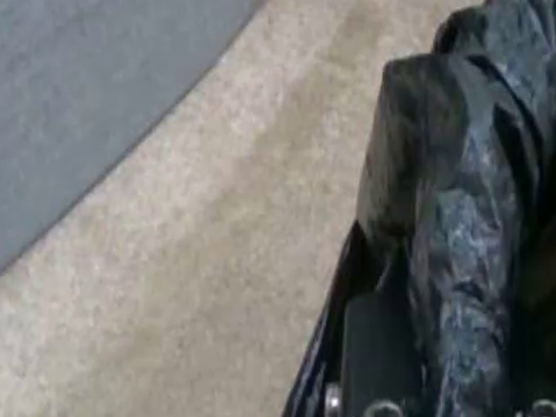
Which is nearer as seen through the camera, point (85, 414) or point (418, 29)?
point (85, 414)

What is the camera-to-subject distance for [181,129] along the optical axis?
58.6 cm

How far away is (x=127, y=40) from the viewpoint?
20.11 inches

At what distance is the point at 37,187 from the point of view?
0.50 metres

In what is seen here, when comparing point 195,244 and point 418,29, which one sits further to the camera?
point 418,29

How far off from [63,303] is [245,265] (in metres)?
0.15

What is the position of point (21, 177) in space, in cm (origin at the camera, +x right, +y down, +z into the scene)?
(-19.6, -1.6, 48.4)

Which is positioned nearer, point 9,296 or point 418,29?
point 9,296

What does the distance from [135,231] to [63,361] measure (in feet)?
0.34

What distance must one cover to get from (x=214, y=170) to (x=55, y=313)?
0.546ft

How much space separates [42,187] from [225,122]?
0.17 meters

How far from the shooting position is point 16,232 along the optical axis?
503 mm

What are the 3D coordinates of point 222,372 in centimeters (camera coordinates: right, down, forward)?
(-4.3, 9.9, 46.0)

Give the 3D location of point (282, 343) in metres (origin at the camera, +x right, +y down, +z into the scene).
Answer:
(0.005, 0.084, 0.469)

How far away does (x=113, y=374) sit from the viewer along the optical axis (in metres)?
0.46

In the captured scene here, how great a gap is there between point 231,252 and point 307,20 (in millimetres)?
252

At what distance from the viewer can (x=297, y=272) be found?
503mm

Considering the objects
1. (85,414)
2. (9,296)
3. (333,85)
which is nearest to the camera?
(85,414)

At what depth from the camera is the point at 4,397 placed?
45.9cm

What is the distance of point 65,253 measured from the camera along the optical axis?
0.52 metres

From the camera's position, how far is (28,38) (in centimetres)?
44.2

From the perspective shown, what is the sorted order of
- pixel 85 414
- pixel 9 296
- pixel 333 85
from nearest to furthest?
pixel 85 414 → pixel 9 296 → pixel 333 85

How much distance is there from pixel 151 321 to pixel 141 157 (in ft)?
0.45
